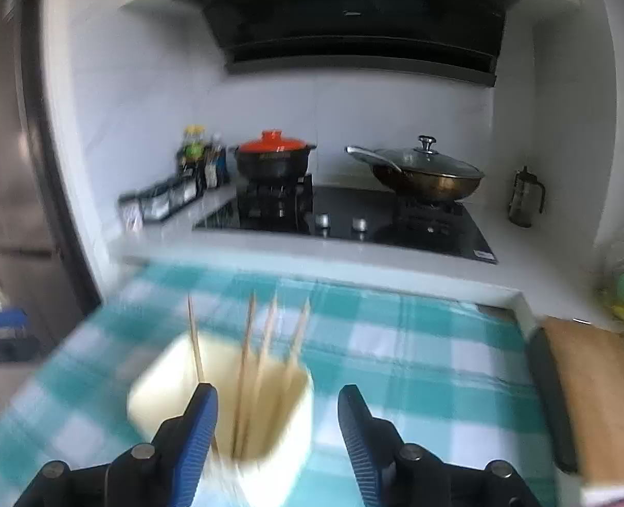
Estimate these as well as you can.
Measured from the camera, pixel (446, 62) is 0.794 metres away.
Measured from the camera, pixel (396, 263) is 0.629 metres away.
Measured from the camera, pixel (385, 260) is 0.639 metres away.
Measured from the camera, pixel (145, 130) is 0.873 metres away.
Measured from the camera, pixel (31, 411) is 0.319 metres away.
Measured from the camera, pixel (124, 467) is 0.056 metres away.
